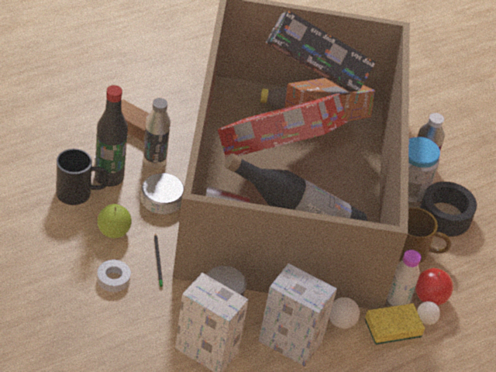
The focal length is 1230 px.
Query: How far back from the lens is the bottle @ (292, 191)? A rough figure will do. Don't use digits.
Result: eight feet
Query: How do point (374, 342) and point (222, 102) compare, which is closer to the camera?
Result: point (374, 342)
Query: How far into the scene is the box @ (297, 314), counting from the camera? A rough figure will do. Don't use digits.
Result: seven feet
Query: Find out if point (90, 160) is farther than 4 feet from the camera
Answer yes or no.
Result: yes
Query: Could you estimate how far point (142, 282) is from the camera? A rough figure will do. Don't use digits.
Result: eight feet
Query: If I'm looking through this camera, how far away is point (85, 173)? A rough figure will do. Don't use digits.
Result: eight feet
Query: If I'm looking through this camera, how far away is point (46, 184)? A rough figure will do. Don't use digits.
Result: eight feet
